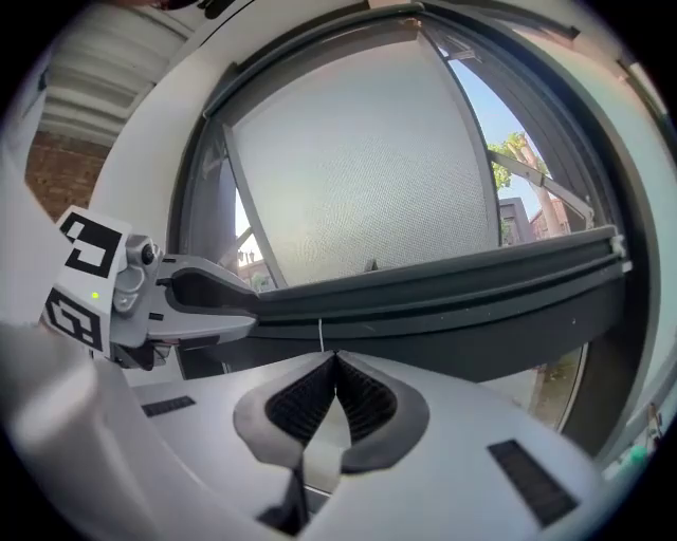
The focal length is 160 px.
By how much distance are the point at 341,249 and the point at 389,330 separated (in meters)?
0.406

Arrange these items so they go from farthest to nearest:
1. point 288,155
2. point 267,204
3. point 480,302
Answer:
point 267,204 > point 288,155 > point 480,302

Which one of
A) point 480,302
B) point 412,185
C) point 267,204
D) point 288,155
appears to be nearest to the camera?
point 480,302

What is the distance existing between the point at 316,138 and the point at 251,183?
0.983 feet

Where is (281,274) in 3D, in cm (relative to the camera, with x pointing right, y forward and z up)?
(-22.8, 63.3, -0.8)

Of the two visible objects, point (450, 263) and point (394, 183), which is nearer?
point (450, 263)

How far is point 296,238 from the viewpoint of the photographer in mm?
554

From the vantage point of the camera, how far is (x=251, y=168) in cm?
50.4

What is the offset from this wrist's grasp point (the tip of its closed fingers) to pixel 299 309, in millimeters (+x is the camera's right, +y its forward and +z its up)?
(-36, 71, 11)

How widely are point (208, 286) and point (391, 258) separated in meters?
0.455

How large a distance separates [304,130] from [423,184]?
0.408 m

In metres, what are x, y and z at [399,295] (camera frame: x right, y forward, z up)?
(0.055, 0.137, -0.021)

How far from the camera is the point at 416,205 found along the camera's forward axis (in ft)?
1.330

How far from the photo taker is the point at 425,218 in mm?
409

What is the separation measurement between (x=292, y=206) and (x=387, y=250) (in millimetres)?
350

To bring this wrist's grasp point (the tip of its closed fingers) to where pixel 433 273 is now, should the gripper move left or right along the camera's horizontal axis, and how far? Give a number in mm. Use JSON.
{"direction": "right", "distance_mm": 87}

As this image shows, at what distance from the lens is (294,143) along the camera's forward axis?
433 mm

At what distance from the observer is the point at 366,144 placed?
0.383m

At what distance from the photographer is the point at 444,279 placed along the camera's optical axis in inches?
4.75

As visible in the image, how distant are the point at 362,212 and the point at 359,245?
10.1 cm

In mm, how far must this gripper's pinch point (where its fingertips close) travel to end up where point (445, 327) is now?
98

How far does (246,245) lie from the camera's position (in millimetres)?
537

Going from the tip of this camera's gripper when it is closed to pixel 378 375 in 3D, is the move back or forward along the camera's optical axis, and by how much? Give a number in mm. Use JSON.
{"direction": "back", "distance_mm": 37}

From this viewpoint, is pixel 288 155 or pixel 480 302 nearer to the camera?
pixel 480 302

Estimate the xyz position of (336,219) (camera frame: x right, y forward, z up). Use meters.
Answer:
(-0.003, 0.489, 0.167)

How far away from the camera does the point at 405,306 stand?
136 millimetres
